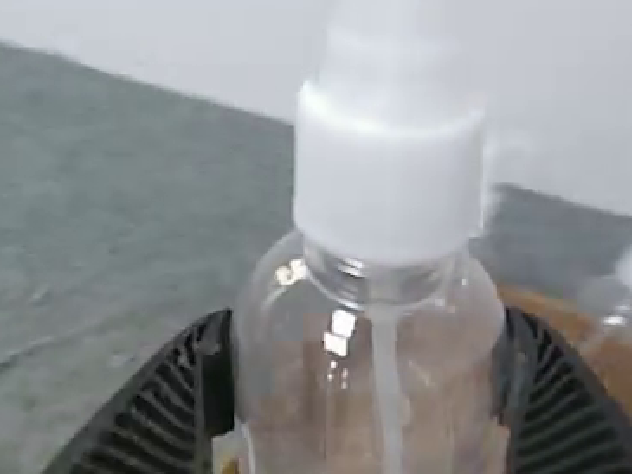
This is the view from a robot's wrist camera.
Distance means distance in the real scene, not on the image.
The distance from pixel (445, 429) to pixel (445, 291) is 0.9 inches.
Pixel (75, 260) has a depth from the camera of 17.3 inches.
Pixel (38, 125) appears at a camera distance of 20.3 inches.
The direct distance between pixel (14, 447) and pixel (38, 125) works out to 9.0 inches.
